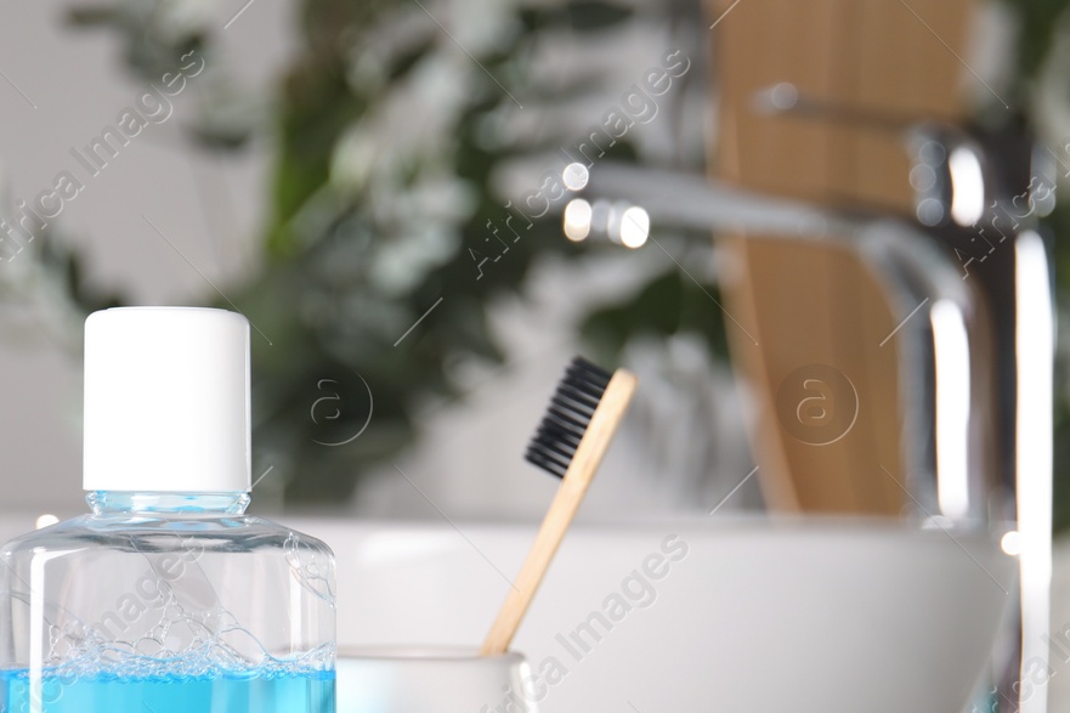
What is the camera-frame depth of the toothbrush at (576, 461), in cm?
92.3
